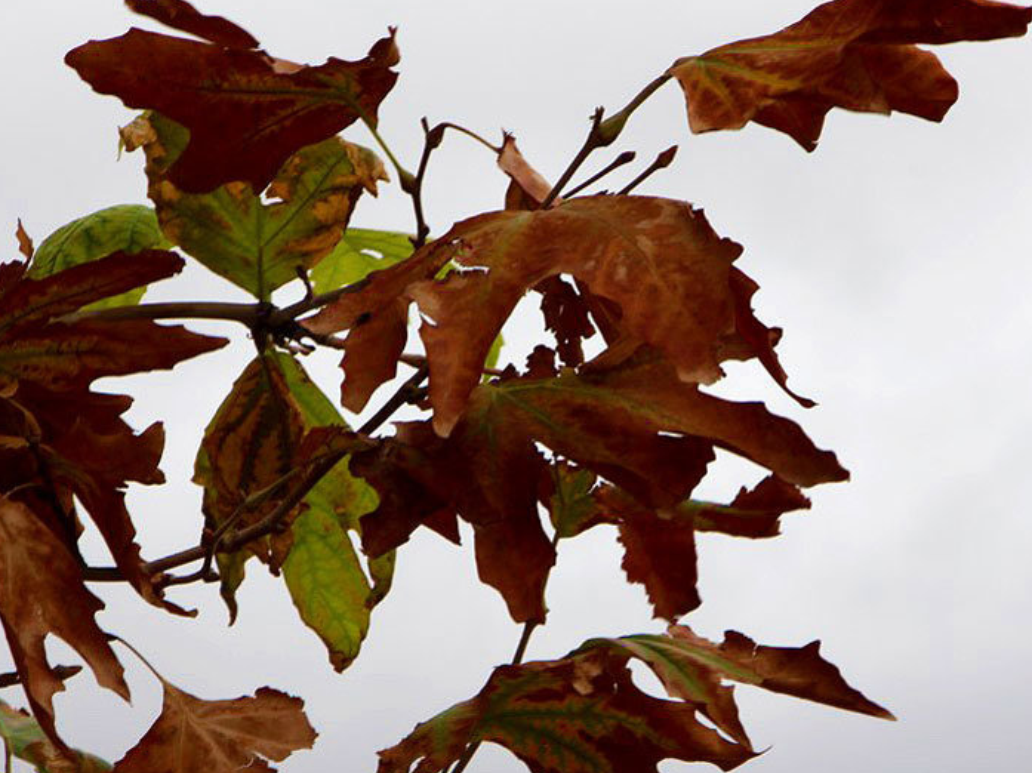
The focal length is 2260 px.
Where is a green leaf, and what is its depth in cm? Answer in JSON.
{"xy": [317, 526], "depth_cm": 104.8}
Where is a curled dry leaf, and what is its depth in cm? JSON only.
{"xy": [587, 436], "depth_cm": 81.1}
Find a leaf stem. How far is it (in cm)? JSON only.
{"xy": [604, 132], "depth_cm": 81.5}
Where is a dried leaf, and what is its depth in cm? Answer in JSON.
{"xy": [564, 738], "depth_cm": 87.6}
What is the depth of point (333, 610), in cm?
104.4
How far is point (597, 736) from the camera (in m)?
0.871
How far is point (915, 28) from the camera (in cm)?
77.2
